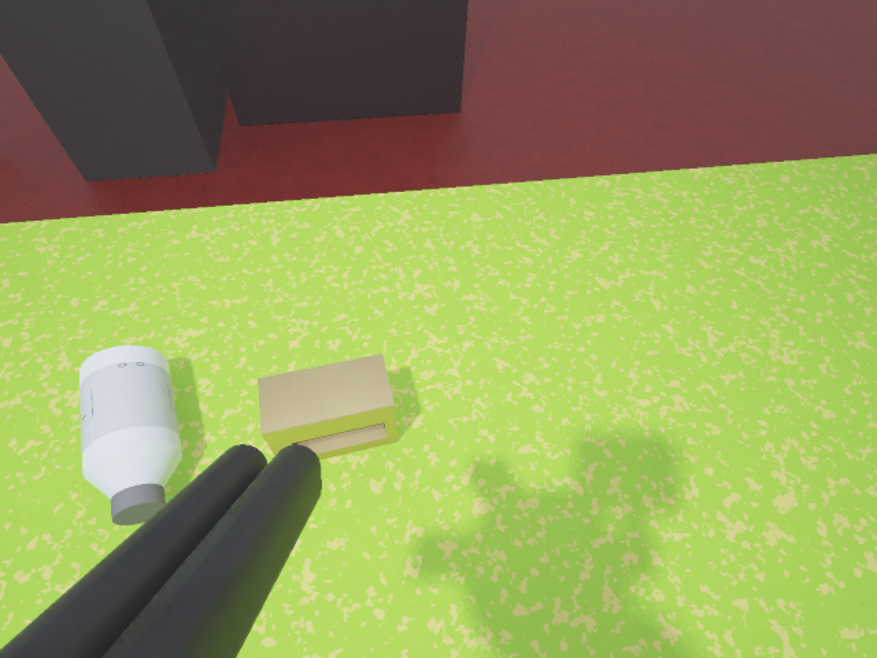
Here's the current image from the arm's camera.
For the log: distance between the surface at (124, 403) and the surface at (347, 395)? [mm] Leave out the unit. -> 148
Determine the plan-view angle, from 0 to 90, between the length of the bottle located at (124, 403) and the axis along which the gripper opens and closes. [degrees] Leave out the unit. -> 66
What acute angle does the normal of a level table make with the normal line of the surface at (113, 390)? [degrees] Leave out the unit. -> 4
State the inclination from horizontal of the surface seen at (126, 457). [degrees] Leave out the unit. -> 36
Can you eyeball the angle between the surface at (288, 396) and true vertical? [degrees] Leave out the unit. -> 90
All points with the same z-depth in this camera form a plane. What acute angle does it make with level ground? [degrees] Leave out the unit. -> 36
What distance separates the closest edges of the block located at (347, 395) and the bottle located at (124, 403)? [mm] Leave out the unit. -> 62
